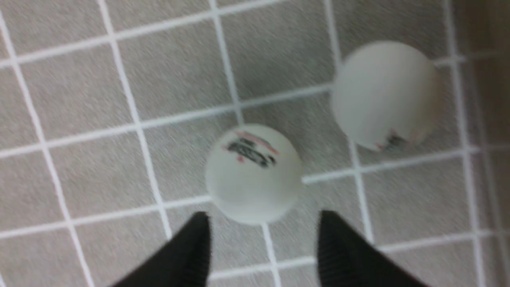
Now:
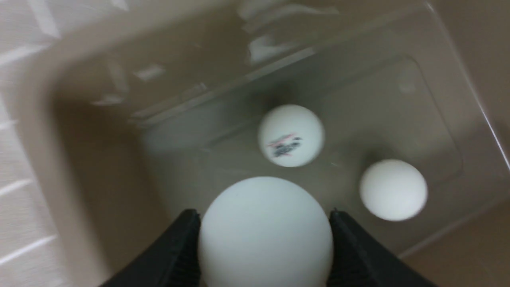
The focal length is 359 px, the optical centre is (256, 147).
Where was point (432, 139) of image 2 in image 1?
out of view
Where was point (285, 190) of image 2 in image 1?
moved
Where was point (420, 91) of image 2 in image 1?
out of view
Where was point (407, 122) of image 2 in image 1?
out of view
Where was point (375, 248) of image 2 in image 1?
on the gripper
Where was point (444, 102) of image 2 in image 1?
out of view
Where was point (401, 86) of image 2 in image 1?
out of view
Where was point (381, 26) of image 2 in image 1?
out of view
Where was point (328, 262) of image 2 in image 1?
on the gripper
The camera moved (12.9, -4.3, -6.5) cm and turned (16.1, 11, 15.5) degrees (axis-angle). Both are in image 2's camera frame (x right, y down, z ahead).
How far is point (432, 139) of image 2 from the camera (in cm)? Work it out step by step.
Match in image 1: out of view, so can't triangulate
Estimated depth ≈ 26.6 cm
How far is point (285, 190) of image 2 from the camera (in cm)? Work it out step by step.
Match in image 1: it moved, so can't triangulate
Estimated depth ≈ 11.1 cm
